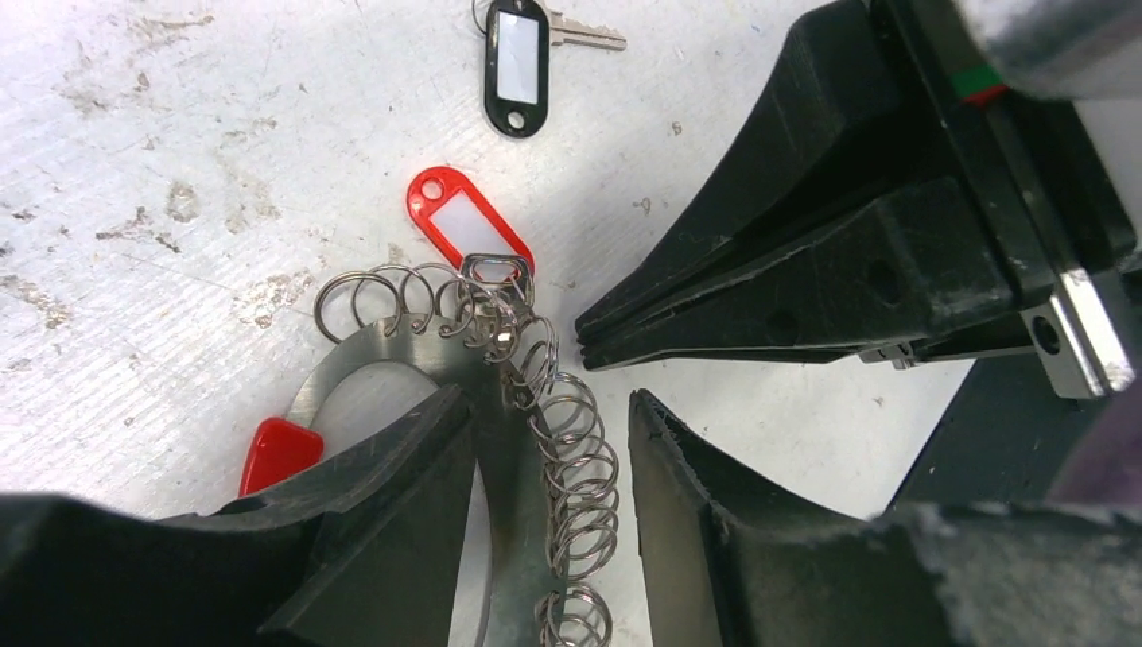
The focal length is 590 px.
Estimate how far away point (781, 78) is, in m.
0.105
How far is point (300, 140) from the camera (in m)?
0.166
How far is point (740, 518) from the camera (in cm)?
6.7
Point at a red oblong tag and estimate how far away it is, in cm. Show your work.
Location: (454, 214)
Opposite edges: (441, 253), (493, 207)
Size in pixels = √((493 - 441)² + (253 - 207)²) = 69 px
Actual size ≈ 2.3 cm
Distance from the camera = focal length × actual size / size in pixels = 590 × 2.3 / 69 = 19.7 cm
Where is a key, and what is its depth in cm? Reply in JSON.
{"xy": [573, 33], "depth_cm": 21.0}
